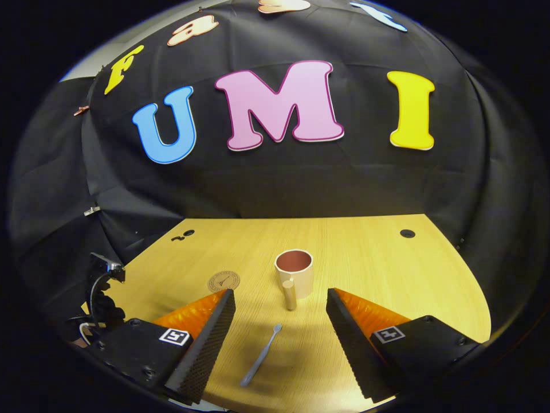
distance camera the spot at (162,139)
Along the camera's viewing axis, the spot at (162,139) is 544 millimetres out.

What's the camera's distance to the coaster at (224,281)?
In this image, the depth of the coaster at (224,281) is roughly 426 millimetres.

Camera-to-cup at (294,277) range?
From where the picture was taken, the cup at (294,277) is about 309 millimetres away.

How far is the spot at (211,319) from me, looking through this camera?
The depth of the spot at (211,319) is 89 millimetres.

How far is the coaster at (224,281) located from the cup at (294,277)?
The distance separating the coaster at (224,281) and the cup at (294,277) is roughly 217 millimetres.

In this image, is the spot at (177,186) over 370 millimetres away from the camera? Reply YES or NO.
YES

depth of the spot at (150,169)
In camera coordinates, the spot at (150,169) has a depth of 641 millimetres.

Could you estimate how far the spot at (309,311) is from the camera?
Seen from the camera, the spot at (309,311) lies at a depth of 304 millimetres.

